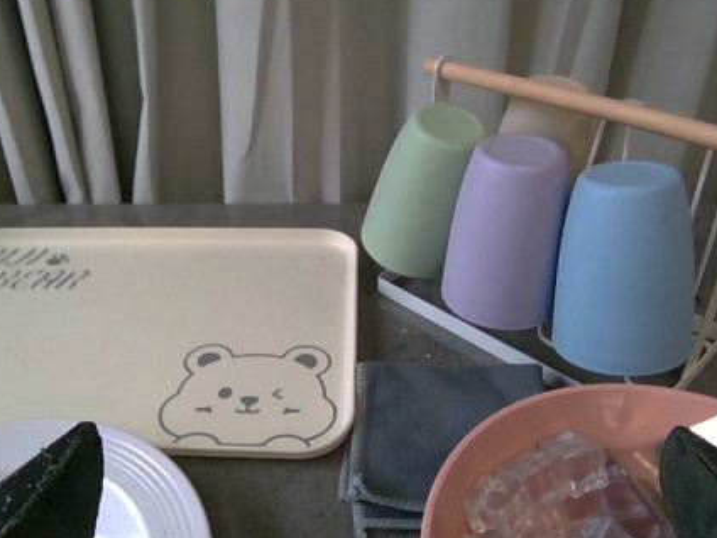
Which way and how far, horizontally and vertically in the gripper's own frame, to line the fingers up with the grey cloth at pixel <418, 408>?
4.9 cm right, 20.4 cm down
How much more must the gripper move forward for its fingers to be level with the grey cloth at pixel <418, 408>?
About 25.5 cm
